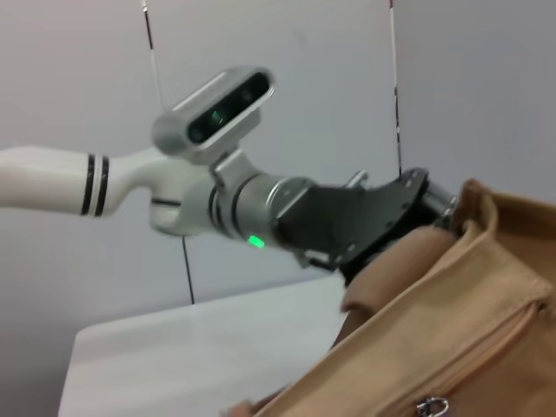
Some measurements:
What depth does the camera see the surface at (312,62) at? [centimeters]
The surface at (312,62) sits about 86.4 centimeters away.
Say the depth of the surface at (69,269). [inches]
It's 33.1 inches away.
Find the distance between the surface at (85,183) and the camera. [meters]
It's about 0.459 meters away.
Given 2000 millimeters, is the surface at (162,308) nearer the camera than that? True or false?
true
